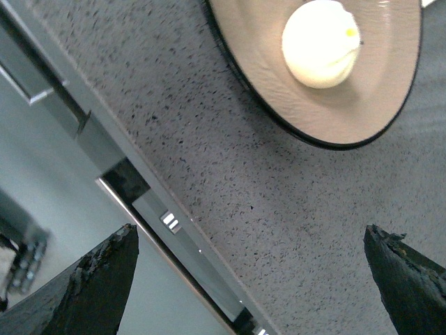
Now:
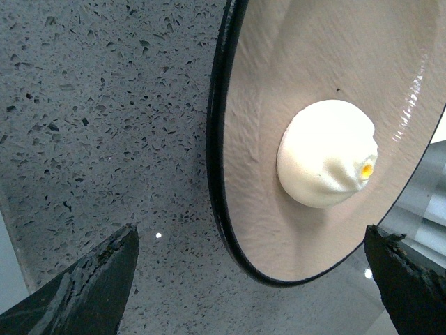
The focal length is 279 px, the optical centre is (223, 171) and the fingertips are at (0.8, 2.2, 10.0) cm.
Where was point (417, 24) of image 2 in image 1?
out of view
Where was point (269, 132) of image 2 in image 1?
[270, 54]
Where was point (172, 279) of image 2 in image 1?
[272, 193]
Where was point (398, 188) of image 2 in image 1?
[414, 38]
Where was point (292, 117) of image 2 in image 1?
[280, 36]
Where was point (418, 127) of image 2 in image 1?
out of view
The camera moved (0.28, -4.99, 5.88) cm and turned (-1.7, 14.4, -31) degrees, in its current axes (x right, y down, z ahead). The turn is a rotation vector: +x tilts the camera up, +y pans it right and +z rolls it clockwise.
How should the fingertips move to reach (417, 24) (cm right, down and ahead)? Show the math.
Match in image 1: out of view, so can't triangulate
Estimated depth ≈ 17.9 cm
Right of the camera ≈ 12.6 cm
Down from the camera ≈ -9.5 cm
From the fingertips = (right, down, depth) − fingertips = (12.6, -9.5, 17.9) − (0.8, 2.2, 10.0) = (11.8, -11.7, 7.9) cm
Between the fingers? no
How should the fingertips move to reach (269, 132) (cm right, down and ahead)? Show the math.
Match in image 1: (270, 54)
Lens distortion: small
Without the rotation = (270, 54) rotated by (1.7, -14.4, 31) degrees = (257, 71)
Disparity in y = 71 − 132 = -61 px
Pixels from centre = 71 − 171 = -100 px
Depth = (focal length × move down − pixels from centre × move ahead) / disparity = (279 × (-4.99) − (-100) × 5.88) / (-61) = (-1392.21 − (-588)) / (-61) = -804.21 / (-61) = 13.2 cm
Right of the camera = (x − centre x) × depth / focal length = (269 − 223) × 13.2 / 279 = 2.2 cm
Down from the camera = (y − centre y) × depth / focal length = (132 − 171) × 13.2 / 279 = -1.8 cm
From the fingertips = (right, down, depth) − fingertips = (2.2, -1.8, 13.2) − (0.8, 2.2, 10.0) = (1.4, -4.0, 3.2) cm
Between the fingers? no
